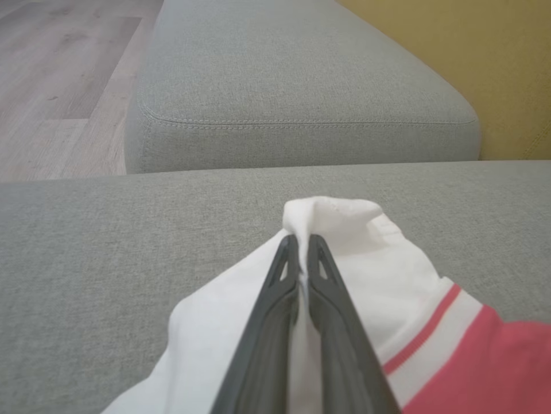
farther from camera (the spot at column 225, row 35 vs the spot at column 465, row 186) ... the spot at column 225, row 35
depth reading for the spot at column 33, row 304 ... 13.6 cm
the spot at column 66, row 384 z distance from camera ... 11.1 cm
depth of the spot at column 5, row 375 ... 11.3 cm
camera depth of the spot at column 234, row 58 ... 41.5 cm
